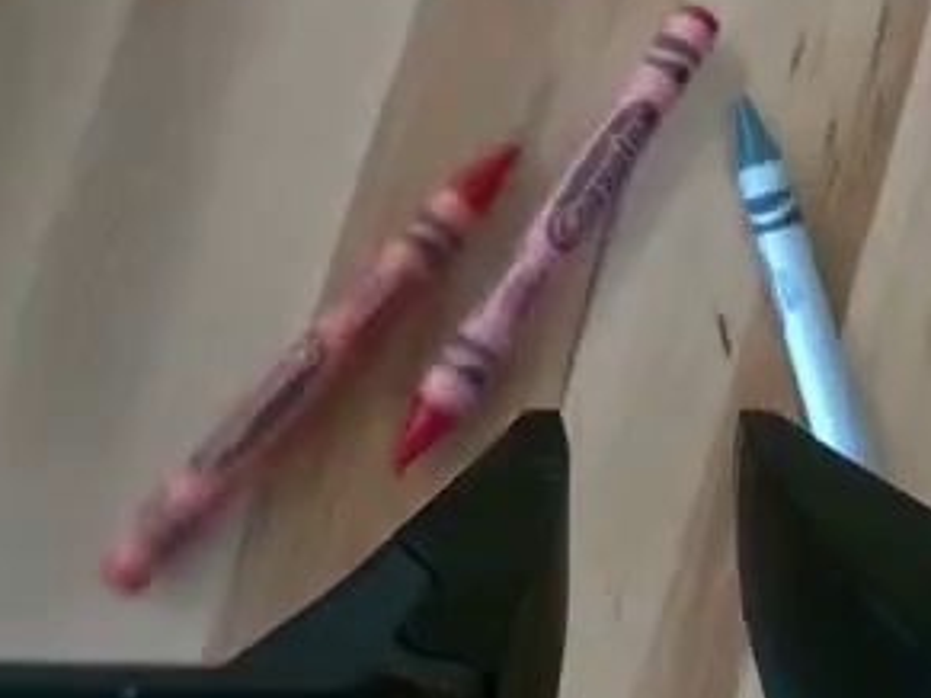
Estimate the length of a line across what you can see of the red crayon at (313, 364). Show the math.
Physical size ~ 9.5 cm
Opposite edges: (110, 584), (515, 148)
Size in the image = sqrt((515 - 110)**2 + (584 - 148)**2) = 595 px
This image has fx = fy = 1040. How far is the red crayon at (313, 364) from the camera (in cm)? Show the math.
Distance = focal length * physical size / size in the image = 1040 * 9.5 / 595 = 16.6 cm
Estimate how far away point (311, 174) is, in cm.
17.2
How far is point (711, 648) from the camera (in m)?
0.178
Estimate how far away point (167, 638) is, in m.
0.164
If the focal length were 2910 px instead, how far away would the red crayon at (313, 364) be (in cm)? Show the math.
Distance = focal length * physical size / size in the image = 2910 * 9.5 / 595 = 46.5 cm
